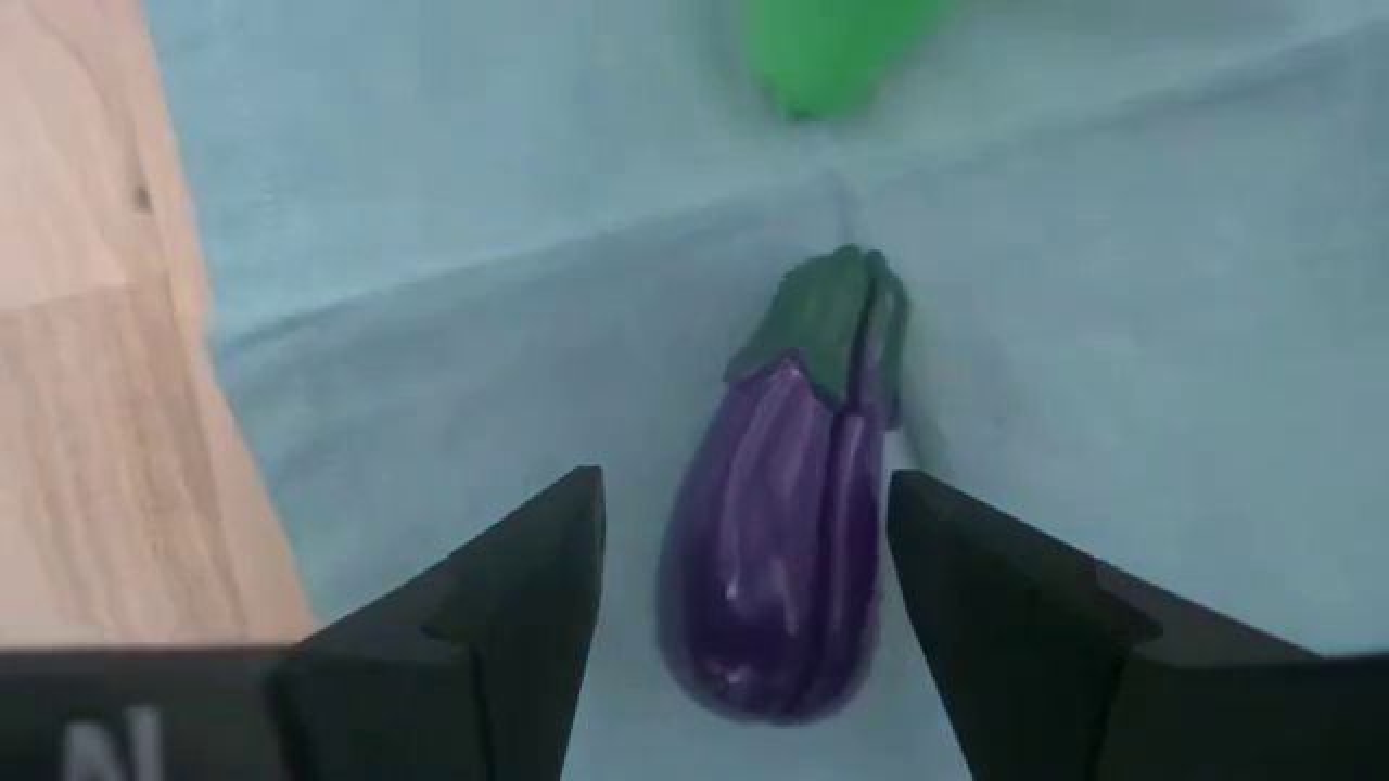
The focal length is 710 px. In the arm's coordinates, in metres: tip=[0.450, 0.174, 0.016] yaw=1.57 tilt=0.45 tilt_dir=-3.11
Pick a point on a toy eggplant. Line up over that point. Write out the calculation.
Toy eggplant: pixel (769, 565)
Spot straight below the gripper: (762, 506)
Error right in the picture ~ 0.000 m
Error up in the picture ~ -0.008 m
Picture right, in the arm's axes = (cos(yaw), sin(yaw)) = (cos(1.57), sin(1.57)) = (0.001, 1.000)
Picture up, in the arm's axes = (-sin(yaw), cos(yaw)) = (-1.000, 0.001)
Move = error right * picture right + error up * picture up = 0.000 * (0.001, 1.000) + (-0.008) * (-1.000, 0.001) = (0.008, 0.000) m
New position = tip + move = (0.450, 0.174) + (0.008, 0.000) = (0.458, 0.174) m
Distance to move = sqrt(0.008**2 + 0.000**2) = 0.008 m
Lined up to begin with (within 0.02 m)? 0.008 < 0.02, so yes
